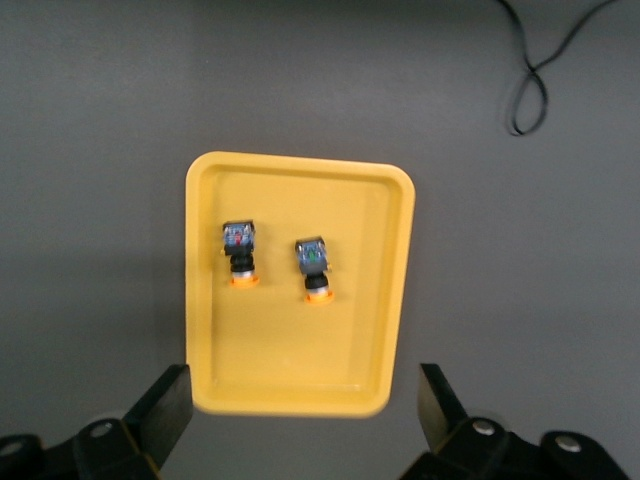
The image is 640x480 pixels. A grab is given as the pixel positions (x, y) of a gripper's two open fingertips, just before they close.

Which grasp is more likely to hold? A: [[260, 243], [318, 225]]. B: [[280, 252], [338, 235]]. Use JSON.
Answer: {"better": "B", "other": "misses"}

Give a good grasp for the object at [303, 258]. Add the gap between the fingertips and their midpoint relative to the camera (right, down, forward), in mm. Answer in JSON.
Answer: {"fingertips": [[293, 272], [337, 264]], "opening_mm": 57, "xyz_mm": [-9, 34, 493]}

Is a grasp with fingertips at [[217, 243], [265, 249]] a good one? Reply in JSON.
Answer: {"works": true}

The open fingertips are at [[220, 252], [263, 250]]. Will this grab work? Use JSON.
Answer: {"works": true}

